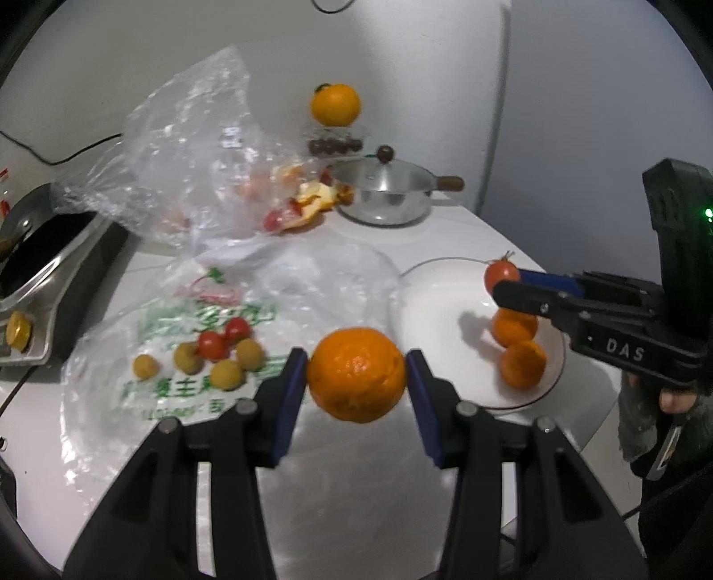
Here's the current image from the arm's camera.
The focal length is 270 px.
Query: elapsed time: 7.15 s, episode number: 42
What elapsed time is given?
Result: The elapsed time is 7.15 s.
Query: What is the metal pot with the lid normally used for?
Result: Cooking food
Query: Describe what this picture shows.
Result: A gripper holds an orange fruit above a white table with a plate, plastic bags, small fruits and a lidded pot, while another black gripper reaches in from the right.
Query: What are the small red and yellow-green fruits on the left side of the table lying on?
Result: A clear plastic bag with green print
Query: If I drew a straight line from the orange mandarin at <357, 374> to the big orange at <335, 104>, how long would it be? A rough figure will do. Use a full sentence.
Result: From the orange mandarin at <357, 374> to the big orange at <335, 104> it is 484 mm.
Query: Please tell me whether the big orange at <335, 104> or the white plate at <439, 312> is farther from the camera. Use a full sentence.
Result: Comparing how far the big orange at <335, 104> and the white plate at <439, 312> are from the camera, the farther is the big orange.
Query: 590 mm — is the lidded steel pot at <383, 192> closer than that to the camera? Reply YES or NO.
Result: YES
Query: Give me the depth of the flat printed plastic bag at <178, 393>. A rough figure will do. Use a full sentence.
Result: The distance from the camera to the flat printed plastic bag at <178, 393> is 186 mm.
